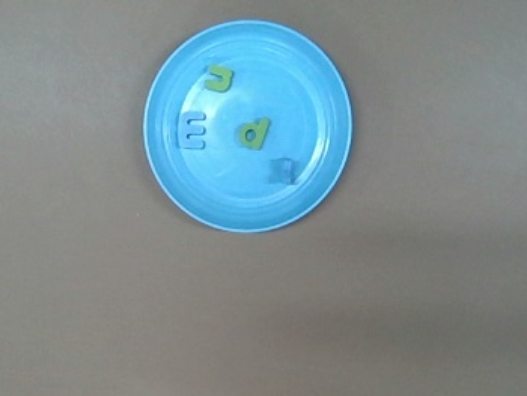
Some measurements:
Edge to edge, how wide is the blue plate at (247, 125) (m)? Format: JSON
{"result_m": 0.201}

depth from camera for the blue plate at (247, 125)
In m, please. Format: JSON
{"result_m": 0.576}

